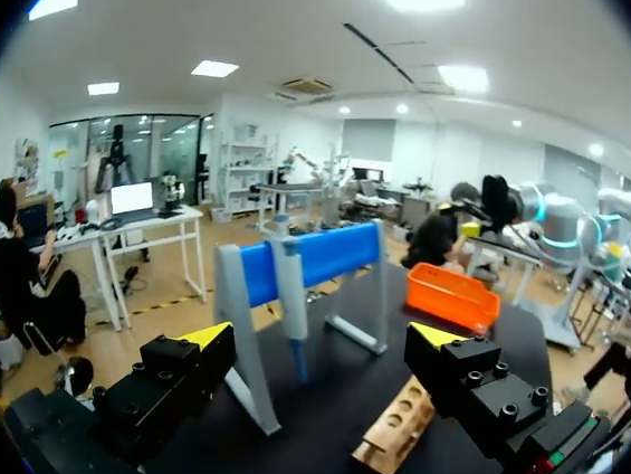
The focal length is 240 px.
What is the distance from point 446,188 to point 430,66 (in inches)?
120.33

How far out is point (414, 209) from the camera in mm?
3739

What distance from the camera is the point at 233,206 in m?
4.473

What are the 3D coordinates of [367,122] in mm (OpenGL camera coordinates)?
(1374, 3024, -5639)

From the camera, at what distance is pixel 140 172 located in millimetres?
4130

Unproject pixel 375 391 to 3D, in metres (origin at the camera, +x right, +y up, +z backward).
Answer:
(0.108, -0.278, -0.351)

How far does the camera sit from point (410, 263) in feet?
6.014

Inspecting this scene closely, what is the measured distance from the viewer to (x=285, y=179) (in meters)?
5.443

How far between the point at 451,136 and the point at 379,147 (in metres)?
1.906

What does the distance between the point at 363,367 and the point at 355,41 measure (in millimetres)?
2920

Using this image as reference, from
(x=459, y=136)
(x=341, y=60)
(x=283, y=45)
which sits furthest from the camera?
(x=459, y=136)

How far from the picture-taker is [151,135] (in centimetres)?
408.2

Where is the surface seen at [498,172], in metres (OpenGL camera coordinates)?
(3.843, 1.369, -3.764)

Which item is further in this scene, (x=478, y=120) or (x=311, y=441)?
(x=478, y=120)

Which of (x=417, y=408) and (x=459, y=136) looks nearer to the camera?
(x=417, y=408)

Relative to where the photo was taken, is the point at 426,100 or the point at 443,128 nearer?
the point at 426,100

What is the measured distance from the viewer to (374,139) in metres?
5.620

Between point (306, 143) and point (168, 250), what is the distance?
4.218 m

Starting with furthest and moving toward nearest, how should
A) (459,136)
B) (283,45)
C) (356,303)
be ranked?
(459,136) → (283,45) → (356,303)

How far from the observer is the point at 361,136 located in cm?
587.1

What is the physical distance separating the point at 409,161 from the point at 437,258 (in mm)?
4195

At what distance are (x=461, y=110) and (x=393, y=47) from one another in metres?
2.200

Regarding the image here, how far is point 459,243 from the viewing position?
5.288ft
